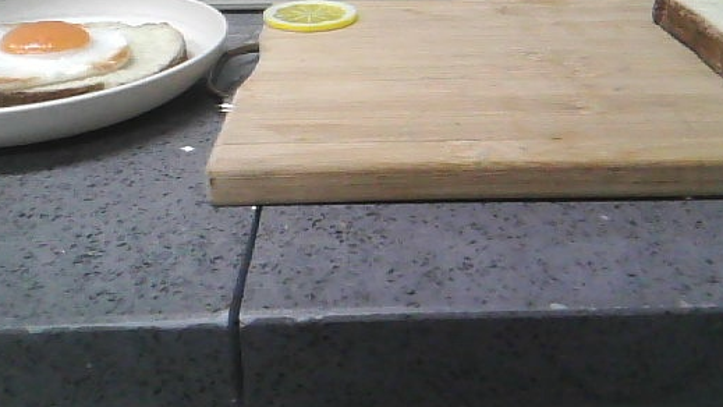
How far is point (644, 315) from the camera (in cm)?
21.0
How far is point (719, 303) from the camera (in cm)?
21.1
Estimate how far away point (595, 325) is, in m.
0.211
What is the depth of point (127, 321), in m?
0.203
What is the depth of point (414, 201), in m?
0.260
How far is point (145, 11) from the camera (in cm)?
43.6
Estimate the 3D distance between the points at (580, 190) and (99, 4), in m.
0.331
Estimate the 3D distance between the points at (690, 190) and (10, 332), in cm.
23.8
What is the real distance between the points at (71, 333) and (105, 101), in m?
0.115
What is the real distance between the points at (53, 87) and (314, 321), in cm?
19.1
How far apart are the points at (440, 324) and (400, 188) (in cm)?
6.3
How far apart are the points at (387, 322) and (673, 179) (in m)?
0.128
